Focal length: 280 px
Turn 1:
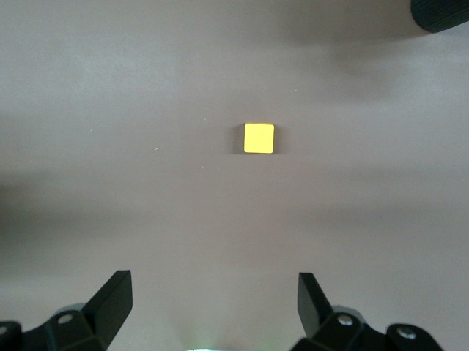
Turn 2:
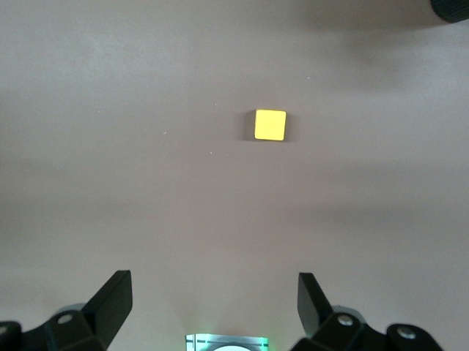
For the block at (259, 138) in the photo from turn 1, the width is 55 millimetres.
